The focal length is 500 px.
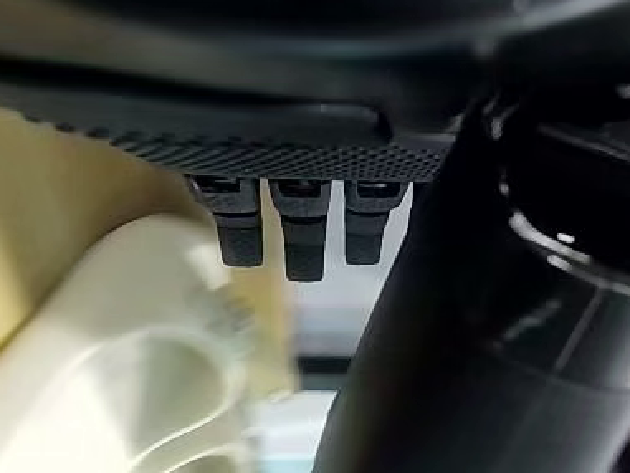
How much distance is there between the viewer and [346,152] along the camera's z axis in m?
0.08

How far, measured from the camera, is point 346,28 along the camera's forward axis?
0.05m

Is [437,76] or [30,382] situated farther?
[30,382]

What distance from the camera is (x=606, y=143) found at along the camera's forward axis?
59 mm

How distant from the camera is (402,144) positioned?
0.239 feet

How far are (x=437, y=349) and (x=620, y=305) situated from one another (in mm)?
21

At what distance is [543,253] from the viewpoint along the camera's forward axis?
2.11 inches

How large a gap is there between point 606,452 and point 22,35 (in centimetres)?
8.4

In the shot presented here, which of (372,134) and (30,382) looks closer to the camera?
(372,134)

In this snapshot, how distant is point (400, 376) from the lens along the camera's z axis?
6.6 cm

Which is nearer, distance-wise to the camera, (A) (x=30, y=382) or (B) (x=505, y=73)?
(B) (x=505, y=73)

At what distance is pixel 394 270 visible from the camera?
71mm

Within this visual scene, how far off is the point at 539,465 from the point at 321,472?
3.7 cm

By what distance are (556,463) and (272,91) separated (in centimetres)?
5.7

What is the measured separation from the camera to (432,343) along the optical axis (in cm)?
6.2

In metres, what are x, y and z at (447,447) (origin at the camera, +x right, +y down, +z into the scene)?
(0.017, 0.028, 0.063)

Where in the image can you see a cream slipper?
(71,470)

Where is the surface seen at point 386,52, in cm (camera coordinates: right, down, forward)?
(0.7, -1.8, 5.1)
